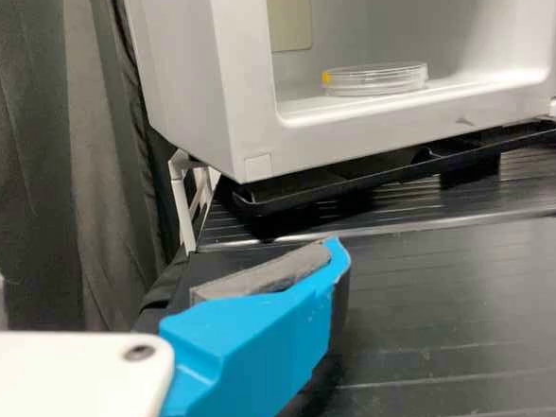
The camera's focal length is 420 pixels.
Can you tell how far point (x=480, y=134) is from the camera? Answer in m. 0.364 metres
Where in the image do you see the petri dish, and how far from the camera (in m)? (x=373, y=78), 0.352 metres
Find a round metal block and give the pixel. not in view
